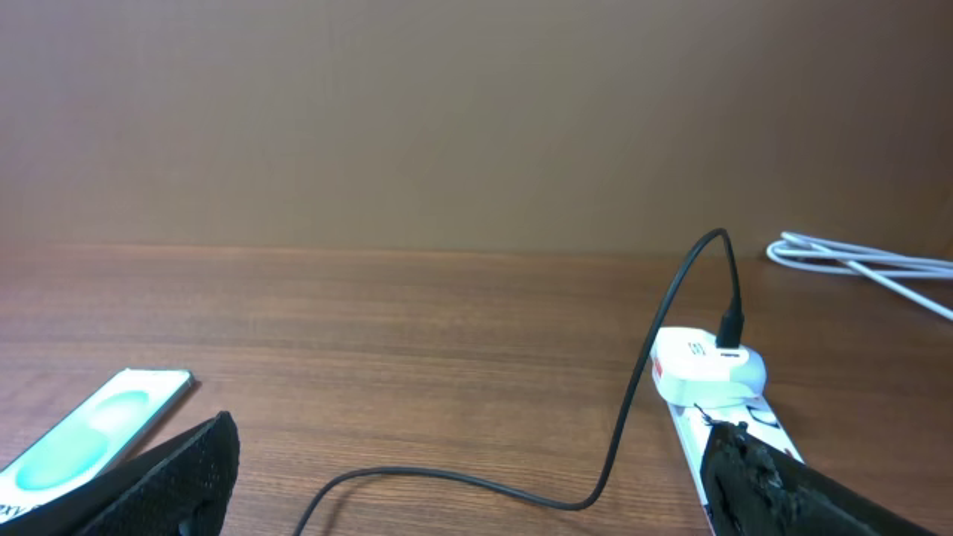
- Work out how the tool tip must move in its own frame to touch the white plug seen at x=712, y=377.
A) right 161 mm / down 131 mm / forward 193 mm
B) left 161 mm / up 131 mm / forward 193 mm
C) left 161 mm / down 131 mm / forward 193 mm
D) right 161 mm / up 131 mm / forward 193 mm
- A
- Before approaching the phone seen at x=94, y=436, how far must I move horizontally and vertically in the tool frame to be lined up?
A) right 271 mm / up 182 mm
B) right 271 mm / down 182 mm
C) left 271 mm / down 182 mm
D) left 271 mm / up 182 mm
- C
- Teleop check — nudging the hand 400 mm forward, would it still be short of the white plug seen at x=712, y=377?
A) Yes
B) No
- B
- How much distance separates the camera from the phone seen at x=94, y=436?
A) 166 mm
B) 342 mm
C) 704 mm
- B
